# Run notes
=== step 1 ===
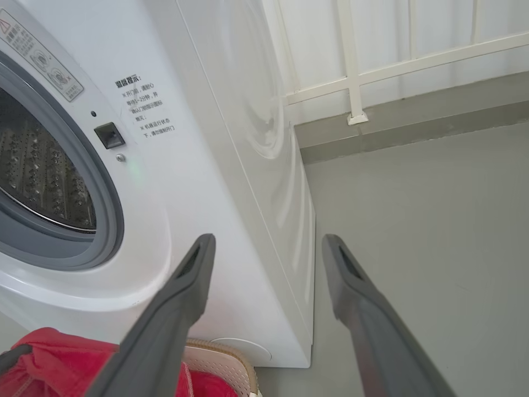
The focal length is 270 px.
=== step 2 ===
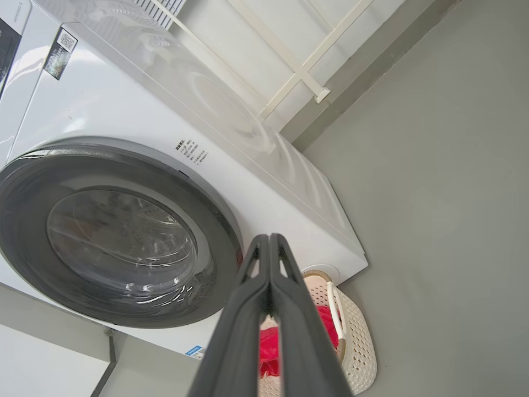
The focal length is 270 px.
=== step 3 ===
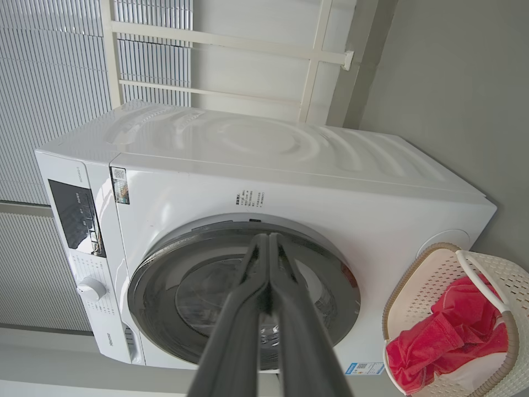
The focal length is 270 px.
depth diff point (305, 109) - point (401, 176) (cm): 62.3
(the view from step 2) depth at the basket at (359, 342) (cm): 45.3
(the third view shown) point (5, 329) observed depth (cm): 194.9
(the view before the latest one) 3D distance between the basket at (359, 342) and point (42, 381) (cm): 200.4
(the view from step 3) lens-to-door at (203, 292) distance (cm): 56.5
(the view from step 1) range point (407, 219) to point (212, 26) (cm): 59.2
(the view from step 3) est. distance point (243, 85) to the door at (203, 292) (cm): 93.5
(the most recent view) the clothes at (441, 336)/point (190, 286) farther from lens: point (190, 286)
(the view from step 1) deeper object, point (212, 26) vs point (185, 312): point (212, 26)
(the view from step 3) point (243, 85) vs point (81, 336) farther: point (81, 336)
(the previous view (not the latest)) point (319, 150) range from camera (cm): 111.4
